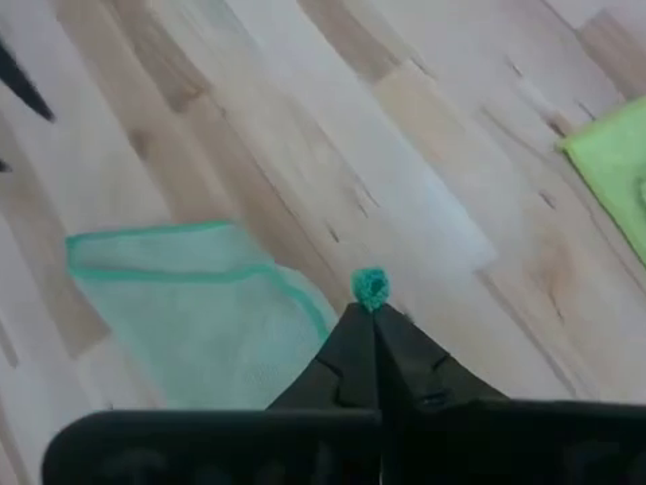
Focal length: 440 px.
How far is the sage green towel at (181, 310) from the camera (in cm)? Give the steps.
True span ≈ 12.8 cm
Edge pixels: (130, 352), (259, 248)
Span in the image = sqrt((259 - 130)^2 + (352 - 248)^2) = 166 px
Depth = focal length * true span / span in the image = 440 * 12.8 / 166 = 33.9 cm
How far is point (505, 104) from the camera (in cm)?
29.7
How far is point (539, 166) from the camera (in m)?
0.29
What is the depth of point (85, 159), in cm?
36.8
